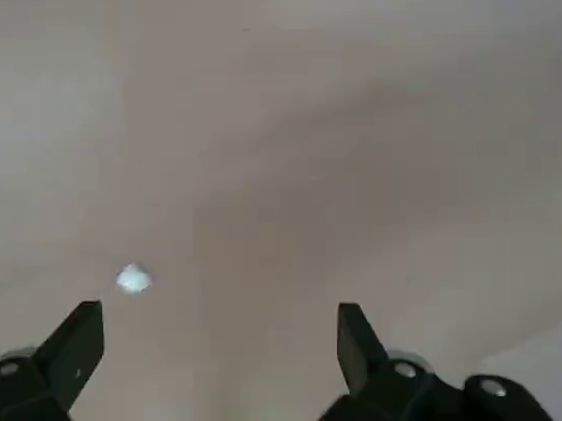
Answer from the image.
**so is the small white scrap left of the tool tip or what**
yes

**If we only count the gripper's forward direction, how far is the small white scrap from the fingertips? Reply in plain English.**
329 millimetres or so.

